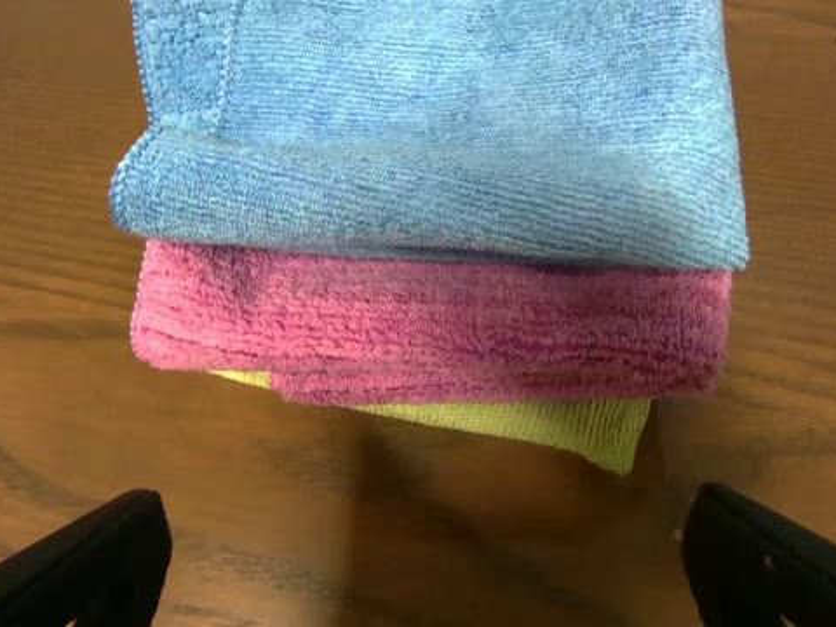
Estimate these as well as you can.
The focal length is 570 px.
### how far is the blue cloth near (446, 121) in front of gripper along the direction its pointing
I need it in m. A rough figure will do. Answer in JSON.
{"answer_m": 0.08}

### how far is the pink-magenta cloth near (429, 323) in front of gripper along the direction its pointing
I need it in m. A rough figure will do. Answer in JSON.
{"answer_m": 0.06}

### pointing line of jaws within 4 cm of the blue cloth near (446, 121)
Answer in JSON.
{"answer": false}

